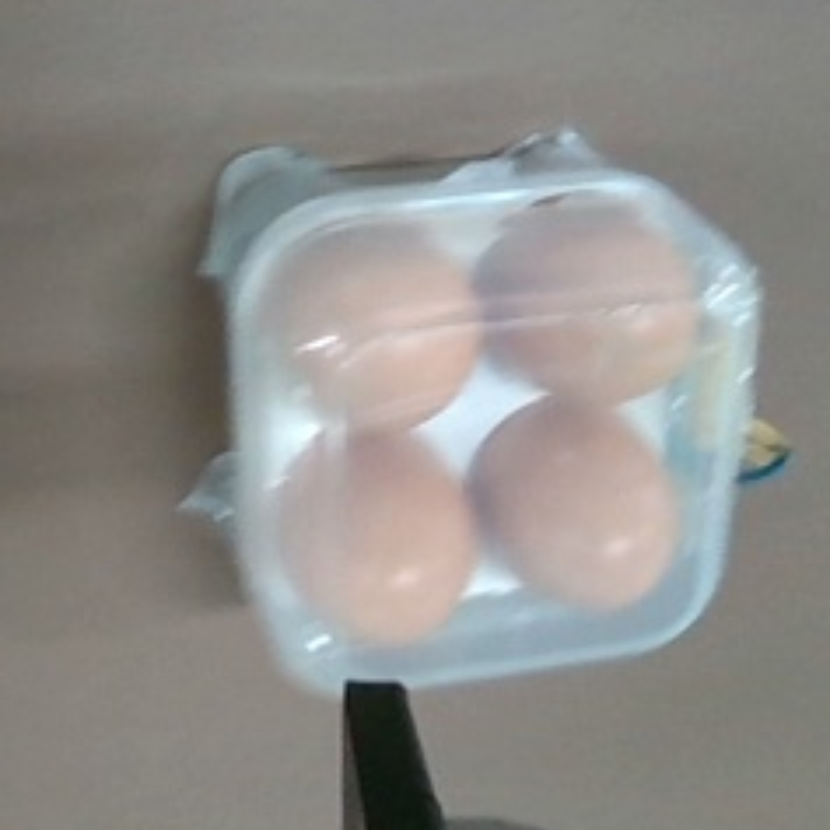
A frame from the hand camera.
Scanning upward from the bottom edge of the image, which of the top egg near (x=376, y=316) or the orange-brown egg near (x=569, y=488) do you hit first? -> the orange-brown egg
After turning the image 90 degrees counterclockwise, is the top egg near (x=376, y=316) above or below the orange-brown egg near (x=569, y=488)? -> below
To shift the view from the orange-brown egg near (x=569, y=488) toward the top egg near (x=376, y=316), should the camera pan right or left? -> left
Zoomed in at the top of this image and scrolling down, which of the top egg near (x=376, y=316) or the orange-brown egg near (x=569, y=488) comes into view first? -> the top egg
